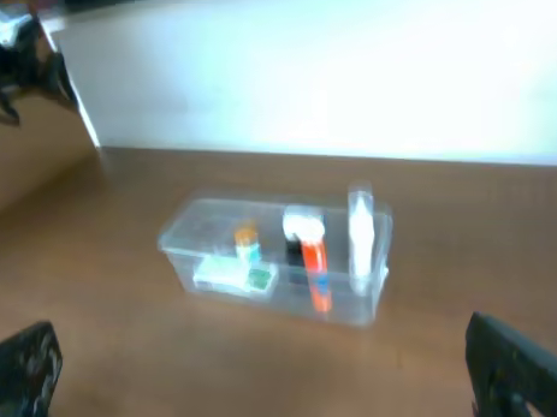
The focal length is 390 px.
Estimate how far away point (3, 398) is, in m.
0.07
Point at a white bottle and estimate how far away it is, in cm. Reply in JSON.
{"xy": [361, 196], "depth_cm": 49.3}
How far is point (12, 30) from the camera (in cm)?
47.0
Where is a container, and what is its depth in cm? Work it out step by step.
Position in the image: (208, 273)
Opposite edges: (163, 252), (386, 265)
Size in the image = √((386 − 163)² + (265 − 252)²) = 223 px
Actual size ≈ 30.9 cm
Distance = focal length × actual size ÷ size in the image = 390 × 30.9 ÷ 223 = 54.0 cm
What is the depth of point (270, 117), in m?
0.94
